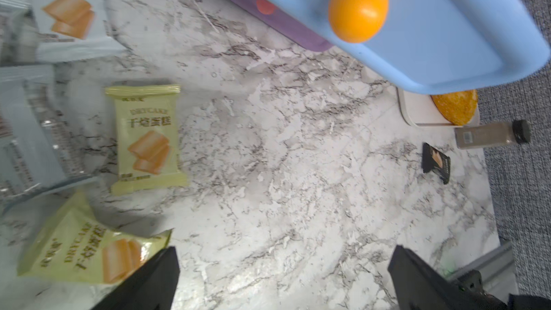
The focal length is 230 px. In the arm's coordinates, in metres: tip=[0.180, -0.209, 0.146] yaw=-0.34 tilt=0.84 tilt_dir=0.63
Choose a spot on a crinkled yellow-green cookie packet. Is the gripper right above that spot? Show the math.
Crinkled yellow-green cookie packet: at (80, 251)
Where the gripper would land: (201, 215)
Error right in the picture ~ -0.080 m
Error up in the picture ~ -0.013 m
Picture right, in the arm's axes = (cos(yaw), sin(yaw)) = (cos(-0.34), sin(-0.34)) = (0.943, -0.333)
Picture up, in the arm's axes = (-sin(yaw), cos(yaw)) = (0.333, 0.943)
Move = error right * picture right + error up * picture up = -0.080 * (0.943, -0.333) + (-0.013) * (0.333, 0.943) = (-0.080, 0.014) m
Target = tip + move = (0.180, -0.209) + (-0.080, 0.014) = (0.100, -0.195) m
Distance to move = sqrt((-0.080)**2 + 0.014**2) = 0.081 m
Lined up (within 0.02 m)? 0.081 >= 0.02, so no
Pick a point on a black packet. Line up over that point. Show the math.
Black packet: at (435, 162)
Where the gripper would land: (201, 215)
Error right in the picture ~ 0.383 m
Error up in the picture ~ 0.055 m
Picture right, in the arm's axes = (cos(yaw), sin(yaw)) = (cos(-0.34), sin(-0.34)) = (0.943, -0.333)
Picture up, in the arm's axes = (-sin(yaw), cos(yaw)) = (0.333, 0.943)
Move = error right * picture right + error up * picture up = 0.383 * (0.943, -0.333) + 0.055 * (0.333, 0.943) = (0.379, -0.076) m
Target = tip + move = (0.180, -0.209) + (0.379, -0.076) = (0.559, -0.285) m
Distance to move = sqrt(0.379**2 + (-0.076)**2) = 0.387 m
Lined up before moving (within 0.02 m)? 0.387 >= 0.02, so no
